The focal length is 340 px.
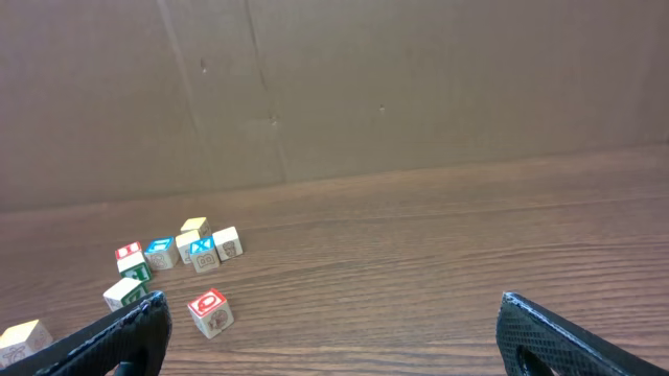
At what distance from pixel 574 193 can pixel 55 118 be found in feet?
2.945

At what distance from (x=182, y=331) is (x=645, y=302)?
438mm

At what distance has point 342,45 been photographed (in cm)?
54.6

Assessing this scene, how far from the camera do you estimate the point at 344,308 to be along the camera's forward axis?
1.131 ft

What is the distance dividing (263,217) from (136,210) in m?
0.286

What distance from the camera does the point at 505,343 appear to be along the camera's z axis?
91 millimetres

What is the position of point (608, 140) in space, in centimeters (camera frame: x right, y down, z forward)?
(47.6, -7.9, 57.5)

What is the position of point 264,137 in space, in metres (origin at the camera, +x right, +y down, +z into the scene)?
(-0.122, -0.090, 0.623)

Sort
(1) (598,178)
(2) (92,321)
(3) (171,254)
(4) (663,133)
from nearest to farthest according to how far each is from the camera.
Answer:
(2) (92,321) < (3) (171,254) < (1) (598,178) < (4) (663,133)

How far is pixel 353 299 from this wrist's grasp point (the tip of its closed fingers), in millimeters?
274

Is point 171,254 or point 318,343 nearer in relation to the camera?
point 318,343

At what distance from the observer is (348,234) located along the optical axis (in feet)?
1.529

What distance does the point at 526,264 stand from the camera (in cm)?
36.0

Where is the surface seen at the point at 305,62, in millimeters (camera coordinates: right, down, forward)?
(-42, -206, 562)

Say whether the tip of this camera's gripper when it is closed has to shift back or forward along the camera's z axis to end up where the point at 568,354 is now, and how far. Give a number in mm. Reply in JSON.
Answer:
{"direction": "back", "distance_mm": 28}

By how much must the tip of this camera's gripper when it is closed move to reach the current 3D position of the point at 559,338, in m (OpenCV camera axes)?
(0.047, -0.003, -0.025)

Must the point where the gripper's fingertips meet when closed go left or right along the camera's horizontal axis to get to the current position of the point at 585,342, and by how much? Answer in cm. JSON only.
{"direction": "right", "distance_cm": 5.0}

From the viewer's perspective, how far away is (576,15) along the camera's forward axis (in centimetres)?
49.9

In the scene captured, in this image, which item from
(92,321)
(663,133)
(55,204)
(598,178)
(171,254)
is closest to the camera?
(92,321)

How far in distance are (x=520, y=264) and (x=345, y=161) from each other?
34.7cm

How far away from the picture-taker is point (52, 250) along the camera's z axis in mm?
555

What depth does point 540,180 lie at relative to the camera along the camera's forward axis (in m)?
0.519

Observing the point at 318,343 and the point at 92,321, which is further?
the point at 92,321

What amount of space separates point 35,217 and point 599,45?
1078 millimetres

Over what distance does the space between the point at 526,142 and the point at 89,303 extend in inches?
27.52

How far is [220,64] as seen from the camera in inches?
22.60
